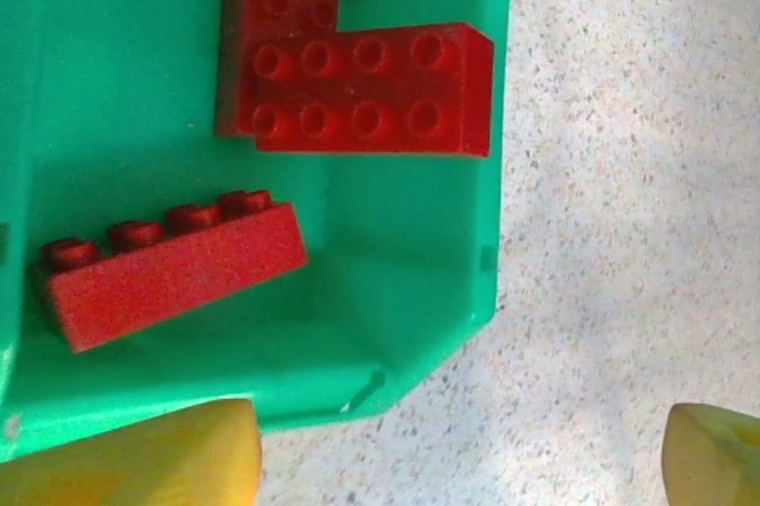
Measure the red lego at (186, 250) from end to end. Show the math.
True span ≈ 6.3 cm
Edges: (51, 303), (293, 210)
Span in pixels = √((293 − 51)² + (303 − 210)²) = 259 px
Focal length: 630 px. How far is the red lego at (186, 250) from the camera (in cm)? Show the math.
Depth = focal length × true span ÷ span in pixels = 630 × 6.3 ÷ 259 = 15.3 cm
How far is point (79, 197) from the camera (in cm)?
17.1
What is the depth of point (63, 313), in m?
0.142
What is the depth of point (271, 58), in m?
0.171
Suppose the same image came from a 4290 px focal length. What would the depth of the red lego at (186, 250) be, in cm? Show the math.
Depth = focal length × true span ÷ span in pixels = 4290 × 6.3 ÷ 259 = 104.4 cm
